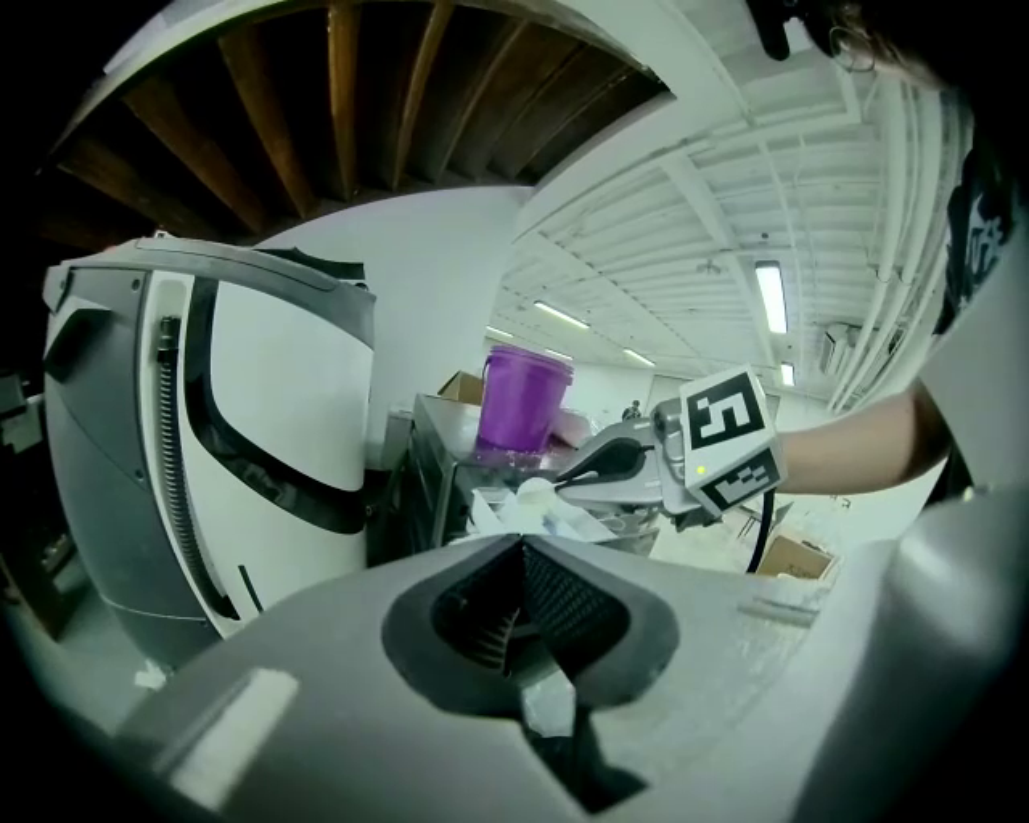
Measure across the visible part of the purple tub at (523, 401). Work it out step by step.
Actual size ≈ 13.6 cm
Edge pixels: (482, 393), (558, 406)
Apparent size = √((558 - 482)² + (406 - 393)²) = 77 px
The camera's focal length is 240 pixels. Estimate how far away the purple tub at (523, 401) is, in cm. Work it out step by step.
Distance from the camera = focal length × actual size / apparent size = 240 × 13.6 / 77 = 42.4 cm
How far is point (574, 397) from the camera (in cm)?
699.7
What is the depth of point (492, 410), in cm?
41.7
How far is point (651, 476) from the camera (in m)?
0.18
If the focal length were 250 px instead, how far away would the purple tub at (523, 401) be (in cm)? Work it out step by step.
Distance from the camera = focal length × actual size / apparent size = 250 × 13.6 / 77 = 44.2 cm
